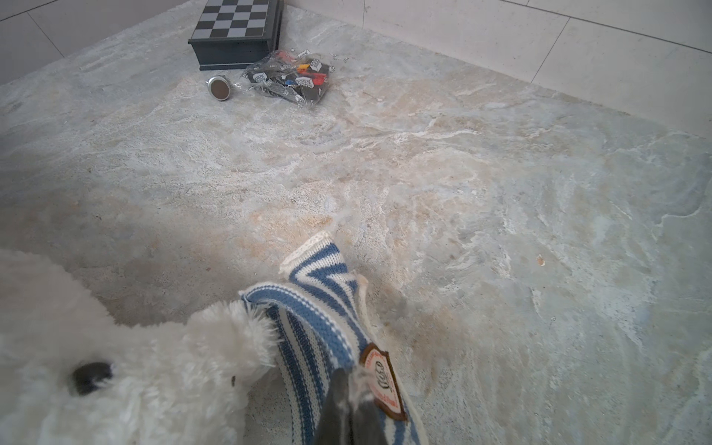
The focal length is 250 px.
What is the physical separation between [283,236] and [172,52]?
0.43 metres

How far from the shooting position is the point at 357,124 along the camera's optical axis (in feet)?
1.14

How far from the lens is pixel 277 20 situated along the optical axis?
452 millimetres

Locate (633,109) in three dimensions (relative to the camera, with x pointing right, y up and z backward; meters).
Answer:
(0.425, 0.179, -0.368)

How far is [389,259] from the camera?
0.25 metres

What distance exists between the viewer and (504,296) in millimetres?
232

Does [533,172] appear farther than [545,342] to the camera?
Yes

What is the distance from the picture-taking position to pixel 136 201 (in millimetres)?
285

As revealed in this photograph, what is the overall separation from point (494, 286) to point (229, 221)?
0.901ft

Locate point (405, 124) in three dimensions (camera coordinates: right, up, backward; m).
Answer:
(0.086, 0.149, -0.347)

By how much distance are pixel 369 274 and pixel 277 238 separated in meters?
0.10

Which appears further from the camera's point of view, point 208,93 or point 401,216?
point 208,93

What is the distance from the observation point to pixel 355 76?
403 millimetres

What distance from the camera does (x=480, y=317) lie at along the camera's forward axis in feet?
0.73

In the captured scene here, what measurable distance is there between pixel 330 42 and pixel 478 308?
47.8 cm

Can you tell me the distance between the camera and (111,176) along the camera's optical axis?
0.30 meters

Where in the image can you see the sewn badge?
(381, 381)

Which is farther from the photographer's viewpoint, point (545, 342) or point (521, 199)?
point (521, 199)
